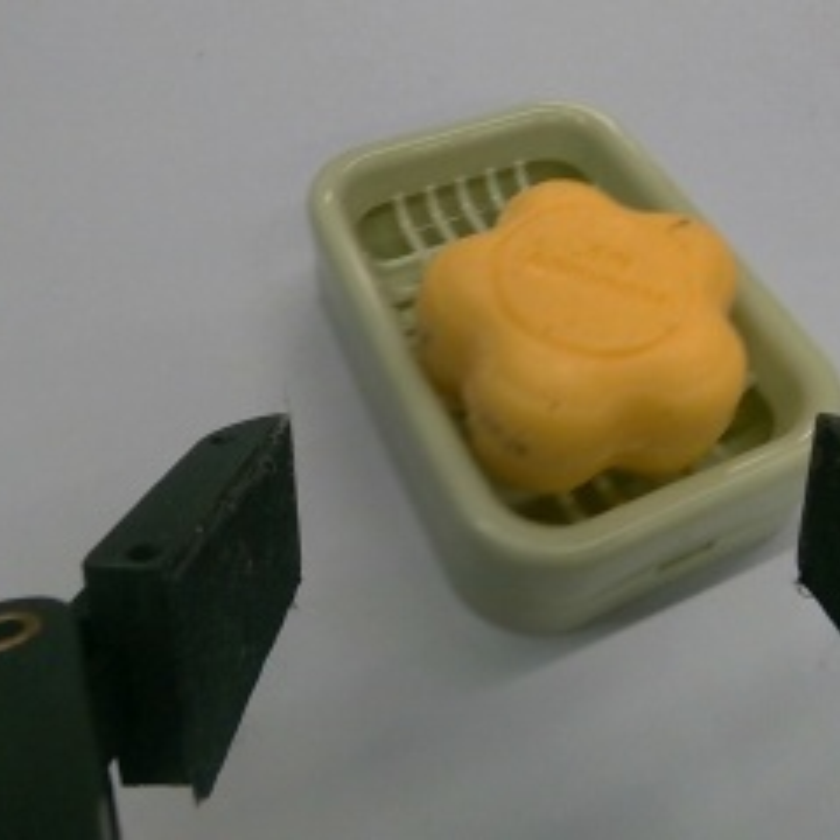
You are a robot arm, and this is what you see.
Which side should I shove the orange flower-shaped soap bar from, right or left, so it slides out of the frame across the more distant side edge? right
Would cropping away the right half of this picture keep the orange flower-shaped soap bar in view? no
